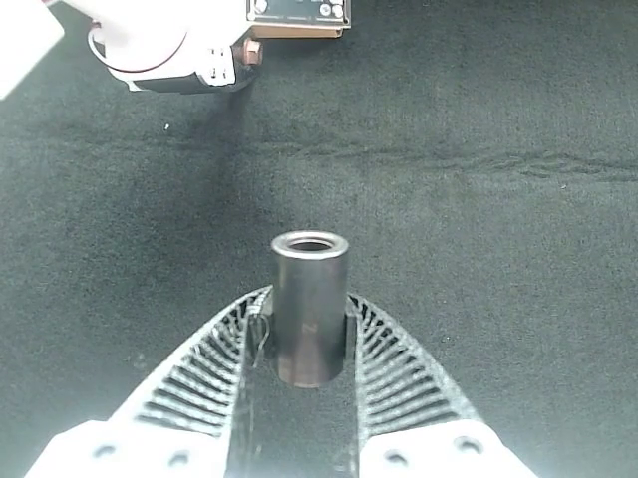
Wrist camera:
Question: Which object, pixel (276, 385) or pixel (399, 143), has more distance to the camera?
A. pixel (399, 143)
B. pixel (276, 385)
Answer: A.

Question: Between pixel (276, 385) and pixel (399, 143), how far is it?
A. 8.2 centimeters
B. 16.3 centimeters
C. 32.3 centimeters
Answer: B.

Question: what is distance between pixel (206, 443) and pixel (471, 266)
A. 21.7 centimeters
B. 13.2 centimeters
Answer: A.

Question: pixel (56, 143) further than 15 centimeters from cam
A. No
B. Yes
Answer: B.

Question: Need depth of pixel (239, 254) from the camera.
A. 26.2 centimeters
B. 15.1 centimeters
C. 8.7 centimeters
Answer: A.

